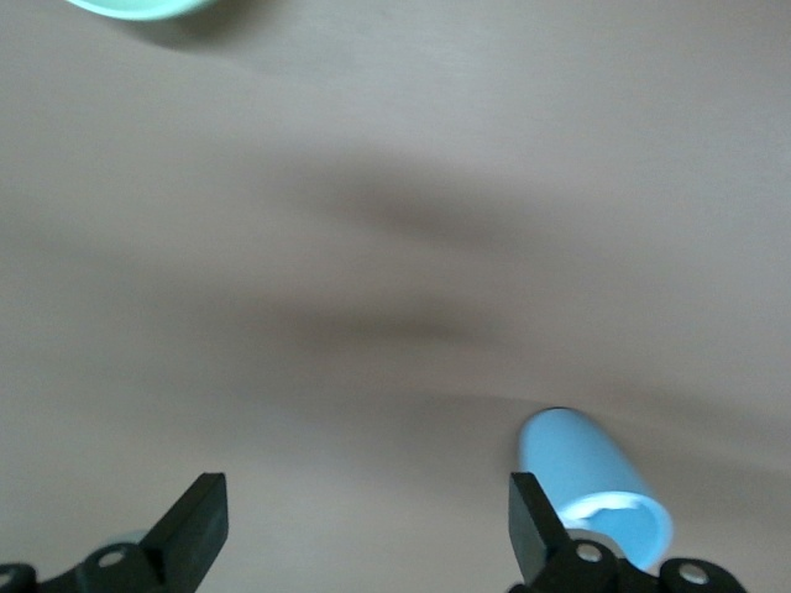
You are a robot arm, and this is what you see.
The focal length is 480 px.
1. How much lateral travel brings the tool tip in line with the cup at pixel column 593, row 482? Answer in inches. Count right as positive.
5.0
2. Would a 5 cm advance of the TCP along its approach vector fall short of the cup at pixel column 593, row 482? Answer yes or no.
yes
